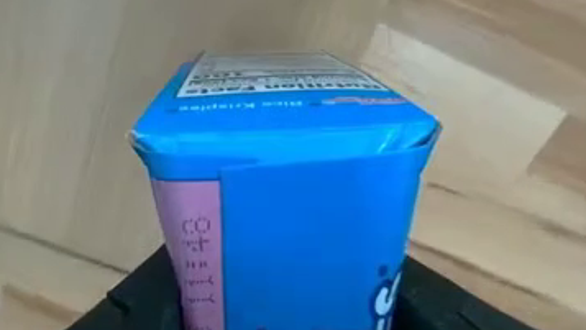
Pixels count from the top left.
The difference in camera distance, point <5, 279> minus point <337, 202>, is 9.3 inches.
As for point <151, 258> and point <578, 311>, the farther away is point <578, 311>.
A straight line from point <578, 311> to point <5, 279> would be 12.8 inches long.
